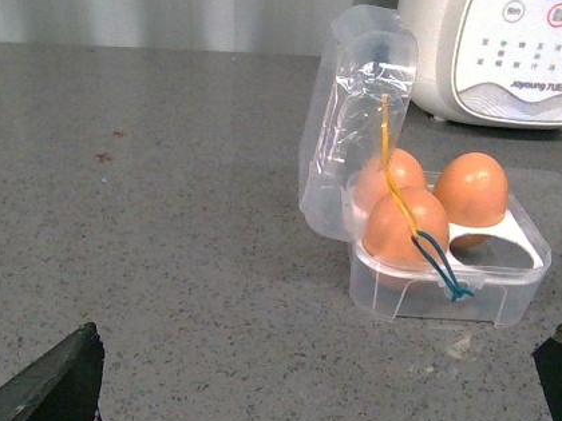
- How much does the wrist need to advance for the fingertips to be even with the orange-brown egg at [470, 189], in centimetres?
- approximately 18.2 centimetres
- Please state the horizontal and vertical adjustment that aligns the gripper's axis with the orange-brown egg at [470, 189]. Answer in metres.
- right 0.098 metres / down 0.054 metres
